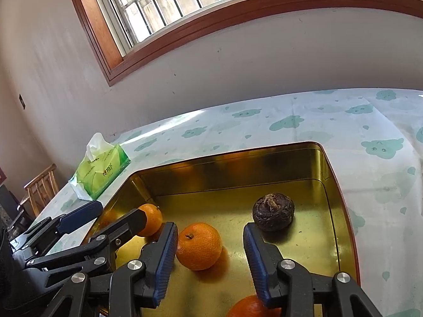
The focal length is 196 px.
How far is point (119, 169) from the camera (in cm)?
39.9
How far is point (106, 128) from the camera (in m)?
0.988
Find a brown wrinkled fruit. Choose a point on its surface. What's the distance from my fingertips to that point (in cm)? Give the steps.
Where the fingertips would meet: pixel (210, 232), depth ≈ 12.9 cm
Brown wrinkled fruit: pixel (273, 212), depth ≈ 15.3 cm
Forward = object depth - fingertip depth = 15.3 - 12.9 = 2.4 cm
Right of the fingertips ≈ 5.1 cm
Down from the fingertips ≈ -0.8 cm
Distance = sqrt(forward^2 + right^2 + down^2) = sqrt(2.4^2 + 5.1^2 + (-0.8)^2) = 5.7 cm
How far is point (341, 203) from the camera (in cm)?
10.4
